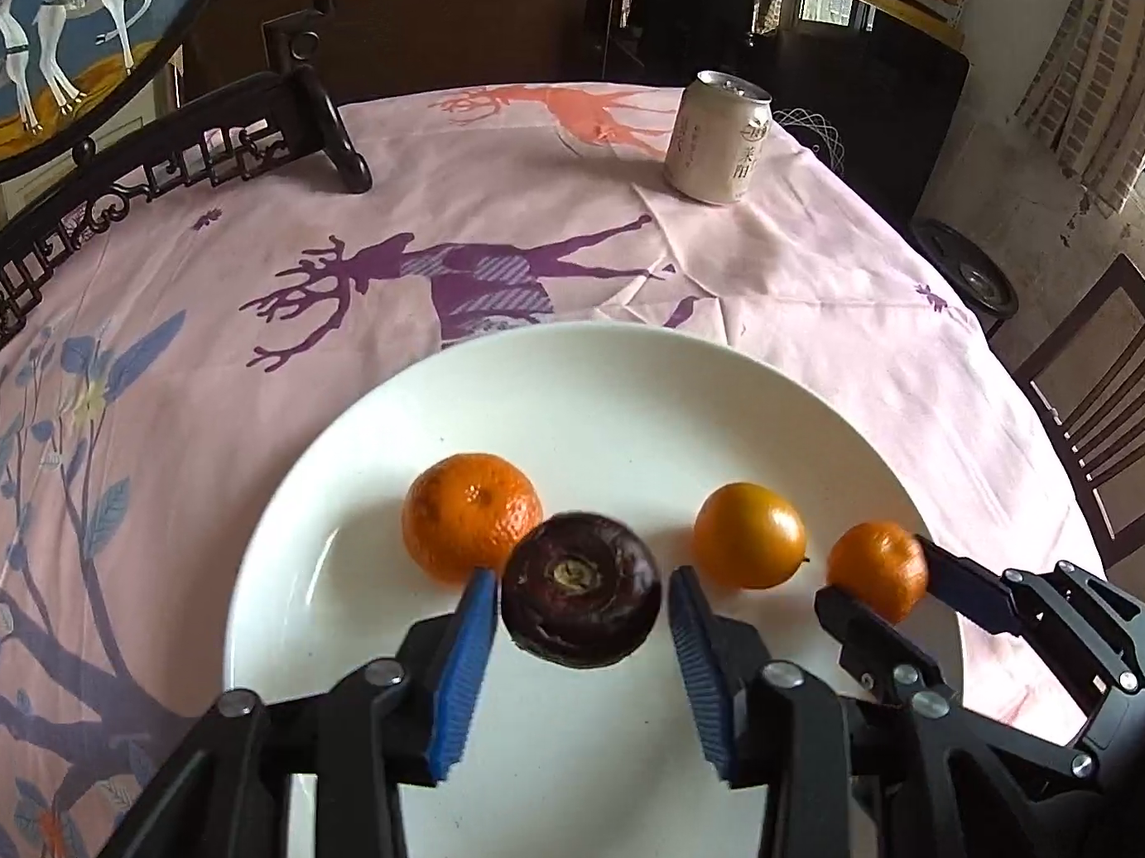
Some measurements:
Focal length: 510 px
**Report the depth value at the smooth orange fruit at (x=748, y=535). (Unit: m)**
0.158 metres

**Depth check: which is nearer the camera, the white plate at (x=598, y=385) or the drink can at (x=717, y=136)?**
the white plate

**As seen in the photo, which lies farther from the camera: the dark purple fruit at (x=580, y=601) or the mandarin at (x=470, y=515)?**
the mandarin

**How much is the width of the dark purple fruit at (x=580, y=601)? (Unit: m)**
0.037 metres

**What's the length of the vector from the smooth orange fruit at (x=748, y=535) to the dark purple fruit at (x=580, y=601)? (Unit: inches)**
2.8 inches

